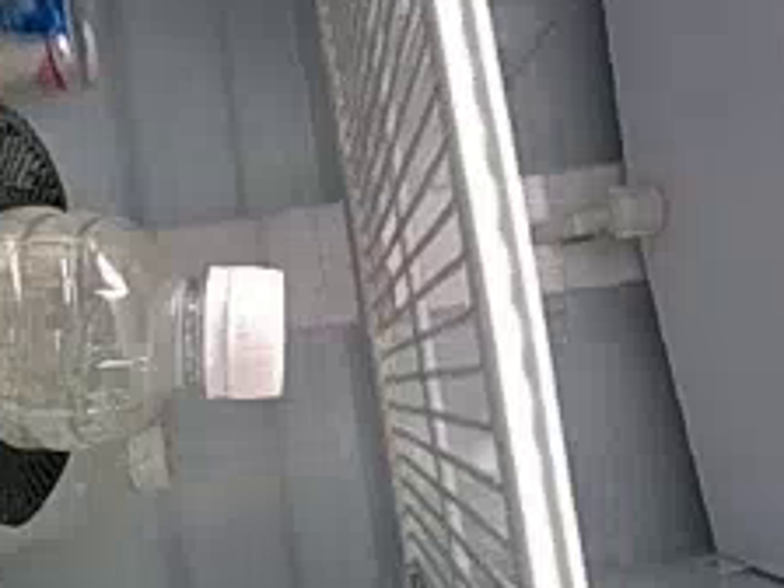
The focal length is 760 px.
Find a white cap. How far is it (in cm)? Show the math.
Location: (246, 330)
Edges: (243, 267), (243, 397)
Size in the image = 397 - 267 = 130 px
True size: about 2.8 cm
Distance from the camera = focal length * true size / size in the image = 760 * 2.8 / 130 = 16.4 cm
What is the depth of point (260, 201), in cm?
55.0
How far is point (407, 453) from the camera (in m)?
0.501
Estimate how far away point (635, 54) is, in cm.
49.7
